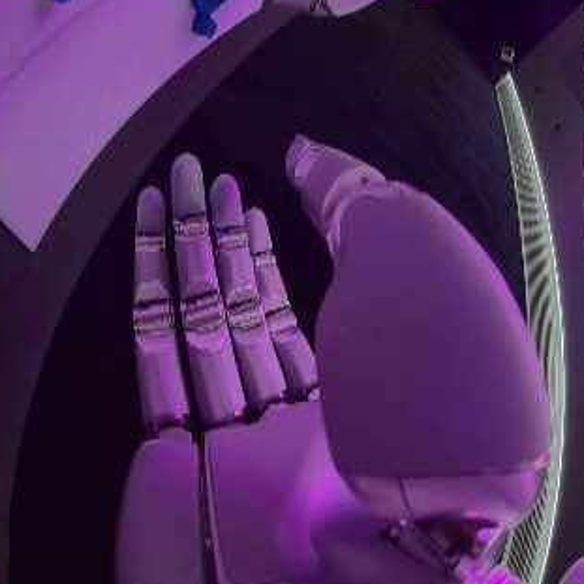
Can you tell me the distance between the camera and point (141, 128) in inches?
8.92

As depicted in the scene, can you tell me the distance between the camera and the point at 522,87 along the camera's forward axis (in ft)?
4.606

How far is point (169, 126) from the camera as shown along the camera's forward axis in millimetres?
277

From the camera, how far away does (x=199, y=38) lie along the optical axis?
21.2 centimetres

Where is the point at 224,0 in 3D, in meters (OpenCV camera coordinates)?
(-0.079, -0.225, 0.177)

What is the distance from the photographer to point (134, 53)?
0.147 metres

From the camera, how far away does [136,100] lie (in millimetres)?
184

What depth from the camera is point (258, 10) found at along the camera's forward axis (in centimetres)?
28.3

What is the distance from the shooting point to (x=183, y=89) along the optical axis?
25.9cm

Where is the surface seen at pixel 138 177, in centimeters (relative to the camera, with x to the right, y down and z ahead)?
(-19.0, -10.3, 26.3)

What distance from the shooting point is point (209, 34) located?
0.647ft

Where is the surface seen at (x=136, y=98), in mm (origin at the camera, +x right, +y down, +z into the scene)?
(-152, -135, 183)

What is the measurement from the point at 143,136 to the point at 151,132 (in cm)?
1.3
